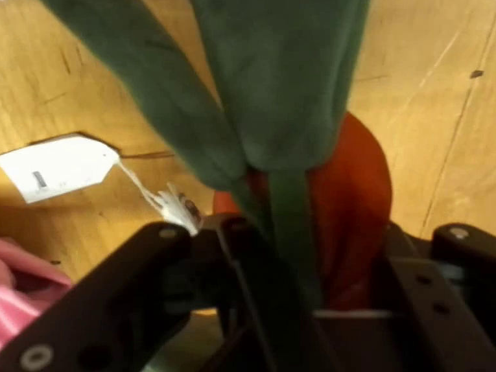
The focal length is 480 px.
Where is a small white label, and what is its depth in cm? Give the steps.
Location: (55, 166)
Edges: (11, 180), (113, 150)
Apparent size = √((113 − 11)² + (180 − 150)²) = 106 px
True size ≈ 5.2 cm
Depth = focal length × true size ÷ apparent size = 480 × 5.2 ÷ 106 = 23.5 cm
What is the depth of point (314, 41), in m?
0.136
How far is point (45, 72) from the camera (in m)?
0.196
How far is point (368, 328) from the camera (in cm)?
9.2
